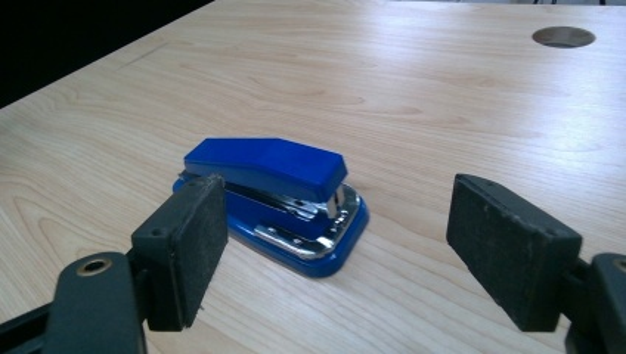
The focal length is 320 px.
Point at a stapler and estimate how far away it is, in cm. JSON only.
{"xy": [298, 216], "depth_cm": 17.4}
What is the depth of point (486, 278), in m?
0.085
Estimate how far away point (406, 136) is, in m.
0.241
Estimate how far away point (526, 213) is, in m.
0.074
